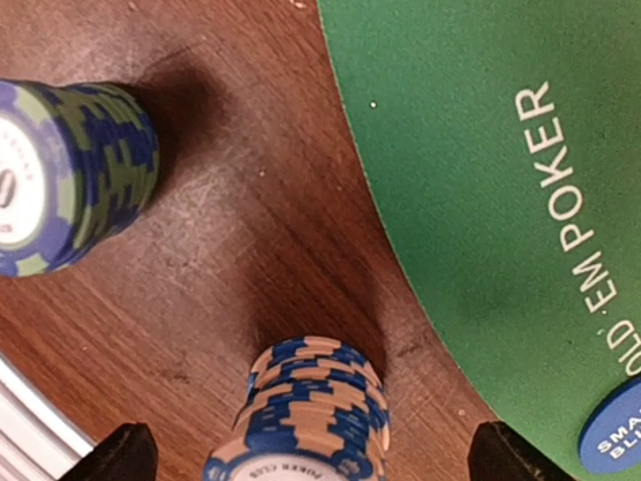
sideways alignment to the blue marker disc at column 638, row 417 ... right by 12.0 centimeters
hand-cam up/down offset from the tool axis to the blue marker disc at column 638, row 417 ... down by 3.2 centimeters
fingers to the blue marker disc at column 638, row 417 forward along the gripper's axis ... 2.2 centimeters
